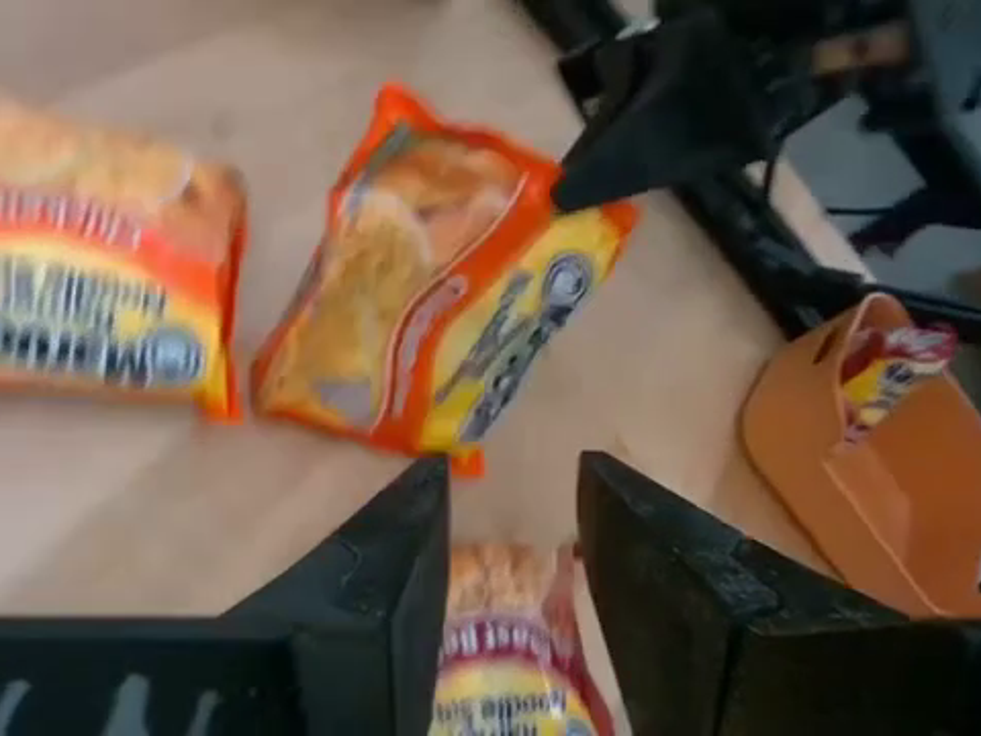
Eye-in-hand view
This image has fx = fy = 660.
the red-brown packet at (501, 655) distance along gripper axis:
0.103 m
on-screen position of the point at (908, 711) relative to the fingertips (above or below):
below
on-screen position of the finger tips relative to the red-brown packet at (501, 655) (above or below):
above
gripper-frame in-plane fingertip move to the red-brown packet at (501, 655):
right: 0.007 m; down: 0.131 m
